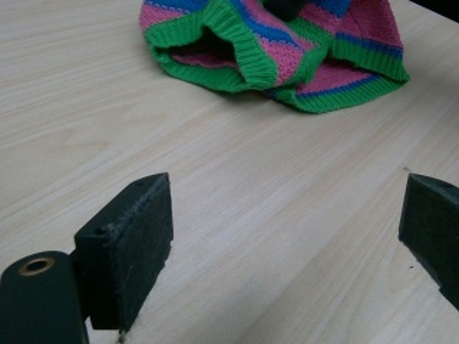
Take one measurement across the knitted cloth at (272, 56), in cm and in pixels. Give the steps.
Real size ≈ 20.9 cm
Endpoints: (154, 56), (402, 56)
Apparent size = 402 − 154 = 248 px
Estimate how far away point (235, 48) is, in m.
0.210
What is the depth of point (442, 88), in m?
0.292
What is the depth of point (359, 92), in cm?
26.0
